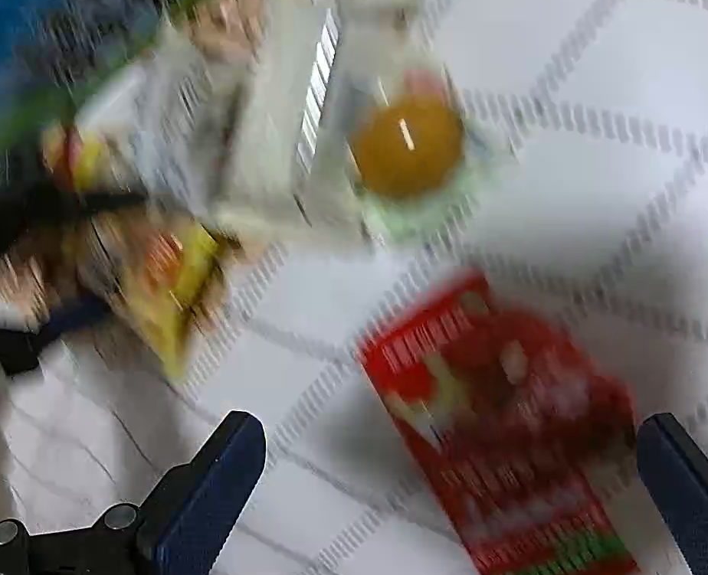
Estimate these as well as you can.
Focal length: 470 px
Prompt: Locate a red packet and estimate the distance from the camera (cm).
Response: (506,438), 15.4cm

